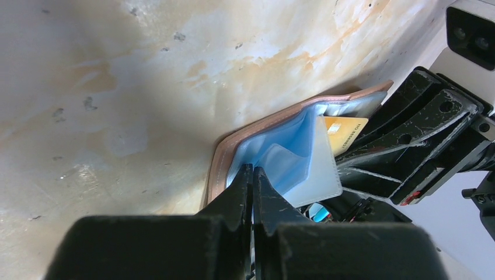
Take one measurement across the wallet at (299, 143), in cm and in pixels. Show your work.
Physical size ≈ 5.5 cm
Endpoints: (289, 107), (316, 201)
Apparent size = √((316 − 289)² + (201 − 107)²) = 98 px
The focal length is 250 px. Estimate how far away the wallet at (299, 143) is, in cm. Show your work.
Depth = focal length × physical size / apparent size = 250 × 5.5 / 98 = 14.0 cm
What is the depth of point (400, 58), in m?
0.22
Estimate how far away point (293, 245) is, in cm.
3.1
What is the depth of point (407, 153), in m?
0.20
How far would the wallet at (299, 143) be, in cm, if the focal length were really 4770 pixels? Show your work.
Depth = focal length × physical size / apparent size = 4770 × 5.5 / 98 = 267.7 cm
